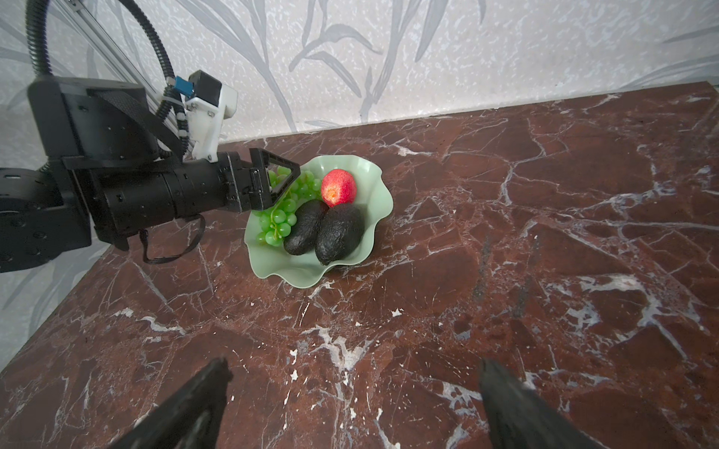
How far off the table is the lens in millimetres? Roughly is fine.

312

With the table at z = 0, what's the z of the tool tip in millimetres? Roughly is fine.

212

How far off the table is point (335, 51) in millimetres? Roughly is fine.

134

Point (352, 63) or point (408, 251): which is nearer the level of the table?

point (408, 251)

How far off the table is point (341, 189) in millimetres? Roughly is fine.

62

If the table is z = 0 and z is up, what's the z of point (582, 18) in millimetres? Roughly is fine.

96

